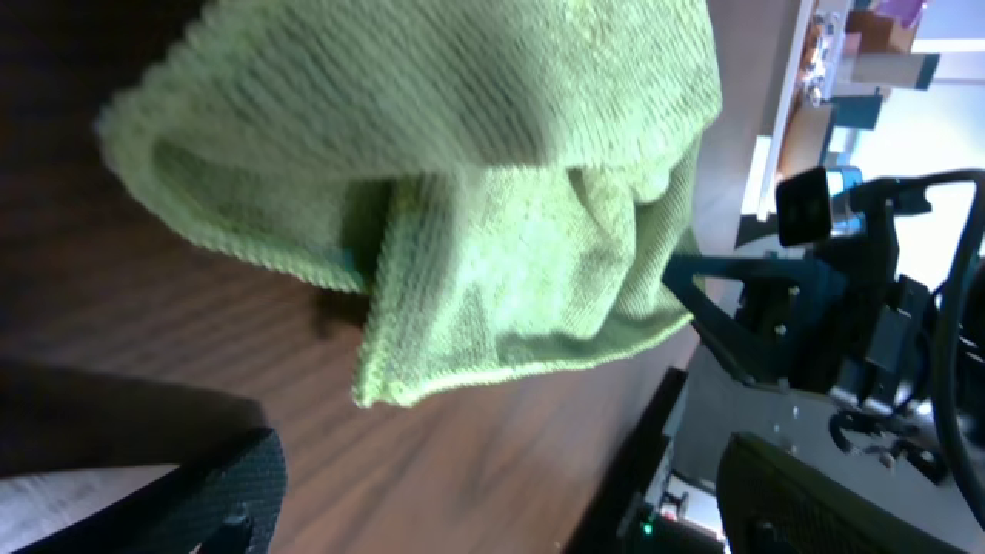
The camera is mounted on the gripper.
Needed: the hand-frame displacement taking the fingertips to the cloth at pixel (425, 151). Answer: 0.009 m left, 0.057 m up, 0.001 m forward
